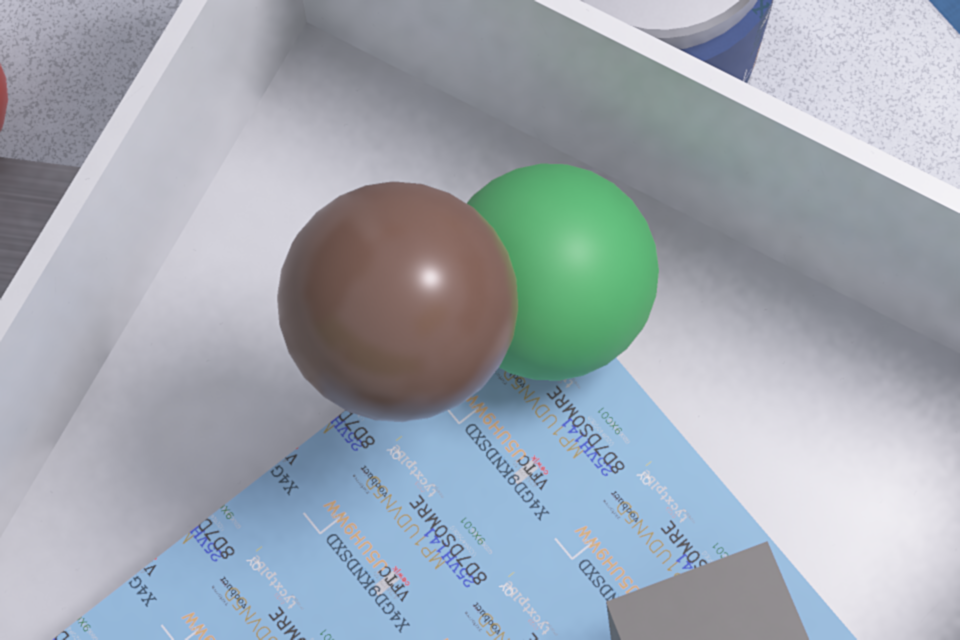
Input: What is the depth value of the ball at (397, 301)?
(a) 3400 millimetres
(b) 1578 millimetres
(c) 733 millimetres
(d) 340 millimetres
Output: c
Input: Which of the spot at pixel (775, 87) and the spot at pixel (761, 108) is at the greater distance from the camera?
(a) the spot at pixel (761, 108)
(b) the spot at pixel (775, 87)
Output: b
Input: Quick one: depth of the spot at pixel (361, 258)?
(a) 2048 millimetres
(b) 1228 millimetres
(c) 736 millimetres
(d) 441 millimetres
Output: c
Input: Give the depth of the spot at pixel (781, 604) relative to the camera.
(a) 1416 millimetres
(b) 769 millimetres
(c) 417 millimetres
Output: b
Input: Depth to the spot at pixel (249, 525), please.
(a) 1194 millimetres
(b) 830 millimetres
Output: b
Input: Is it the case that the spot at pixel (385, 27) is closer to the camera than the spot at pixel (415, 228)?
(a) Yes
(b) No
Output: b
